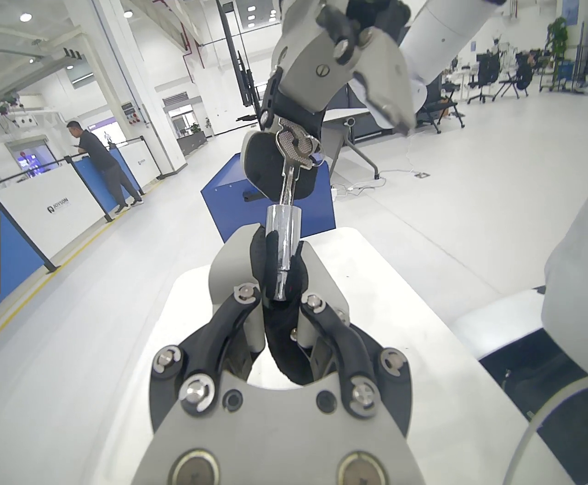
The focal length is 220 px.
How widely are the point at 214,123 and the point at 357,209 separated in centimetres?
601.7

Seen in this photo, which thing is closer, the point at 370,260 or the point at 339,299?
the point at 339,299

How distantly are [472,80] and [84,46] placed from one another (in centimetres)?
793.8

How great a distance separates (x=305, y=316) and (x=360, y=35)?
0.429 feet

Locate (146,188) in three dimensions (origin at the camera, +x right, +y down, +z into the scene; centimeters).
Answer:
(-336.0, -144.9, 538.4)

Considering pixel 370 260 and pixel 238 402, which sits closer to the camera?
pixel 238 402

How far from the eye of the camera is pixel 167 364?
6.8 cm

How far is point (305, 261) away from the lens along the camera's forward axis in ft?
0.351

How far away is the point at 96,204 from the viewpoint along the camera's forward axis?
11.710 ft

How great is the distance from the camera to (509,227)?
4.492 feet

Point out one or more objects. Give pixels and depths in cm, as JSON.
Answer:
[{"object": "blue box", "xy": [225, 202], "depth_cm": 71.6}, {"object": "lock", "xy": [283, 239], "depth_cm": 11.4}]

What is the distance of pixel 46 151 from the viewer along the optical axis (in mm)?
3976

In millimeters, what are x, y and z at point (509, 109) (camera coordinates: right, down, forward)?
(4209, -2534, 3652)

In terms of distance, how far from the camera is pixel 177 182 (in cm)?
509.0

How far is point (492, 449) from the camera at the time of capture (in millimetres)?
222

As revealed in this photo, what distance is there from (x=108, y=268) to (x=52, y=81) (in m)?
5.250

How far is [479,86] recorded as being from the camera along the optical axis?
433.9 centimetres
